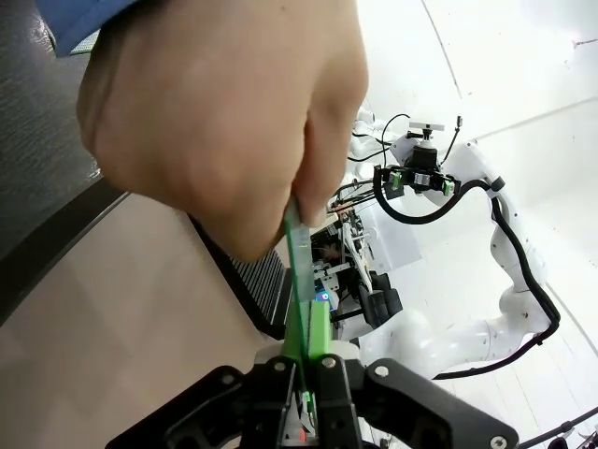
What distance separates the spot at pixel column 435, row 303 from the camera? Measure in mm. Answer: The depth is 3685 millimetres.
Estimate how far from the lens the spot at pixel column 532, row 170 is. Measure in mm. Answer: The camera is 4003 millimetres from the spot at pixel column 532, row 170.
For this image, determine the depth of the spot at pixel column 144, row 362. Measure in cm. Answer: It's roughly 28 centimetres from the lens.
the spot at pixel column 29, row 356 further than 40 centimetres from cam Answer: no
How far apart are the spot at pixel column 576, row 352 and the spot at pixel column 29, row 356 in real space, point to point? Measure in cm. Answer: I get 363 centimetres.
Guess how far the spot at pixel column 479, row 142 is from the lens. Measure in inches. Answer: 155 inches.
